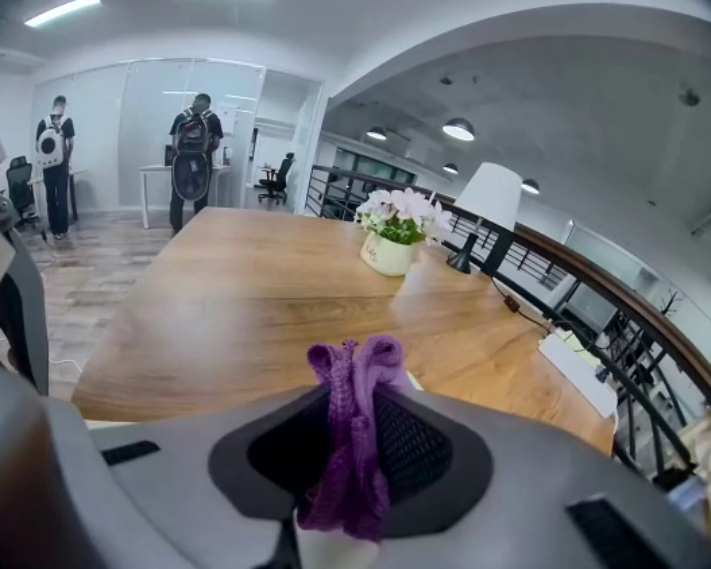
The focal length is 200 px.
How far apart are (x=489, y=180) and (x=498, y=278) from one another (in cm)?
43.5

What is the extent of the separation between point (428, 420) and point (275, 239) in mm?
505

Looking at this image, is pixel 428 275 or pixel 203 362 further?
pixel 428 275

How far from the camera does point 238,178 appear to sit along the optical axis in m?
2.828

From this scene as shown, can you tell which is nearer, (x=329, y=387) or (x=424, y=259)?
(x=329, y=387)

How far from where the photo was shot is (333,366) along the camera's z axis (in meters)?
0.106

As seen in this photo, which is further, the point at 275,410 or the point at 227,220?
the point at 227,220

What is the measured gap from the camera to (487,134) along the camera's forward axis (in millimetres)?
3555

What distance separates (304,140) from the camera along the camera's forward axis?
3.291m

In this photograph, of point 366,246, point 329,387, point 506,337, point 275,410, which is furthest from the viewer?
point 366,246

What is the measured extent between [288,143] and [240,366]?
549.4cm

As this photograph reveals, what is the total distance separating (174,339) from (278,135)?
5.469m

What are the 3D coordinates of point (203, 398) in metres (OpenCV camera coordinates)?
(-0.139, 0.103, 0.145)

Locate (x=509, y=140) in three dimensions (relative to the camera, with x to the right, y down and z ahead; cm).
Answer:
(337.1, -317.7, 334.2)

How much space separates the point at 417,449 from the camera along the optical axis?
6.6cm

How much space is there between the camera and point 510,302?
51.2 centimetres

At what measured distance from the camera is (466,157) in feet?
15.716

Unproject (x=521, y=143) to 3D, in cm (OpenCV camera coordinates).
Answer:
(357.5, -306.8, 319.5)

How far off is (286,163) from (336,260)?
4.759m

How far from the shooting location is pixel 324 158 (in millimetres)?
5147

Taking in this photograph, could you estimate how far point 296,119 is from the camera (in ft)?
12.818

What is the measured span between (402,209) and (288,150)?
17.288ft

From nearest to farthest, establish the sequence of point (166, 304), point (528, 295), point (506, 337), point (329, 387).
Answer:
1. point (329, 387)
2. point (166, 304)
3. point (506, 337)
4. point (528, 295)
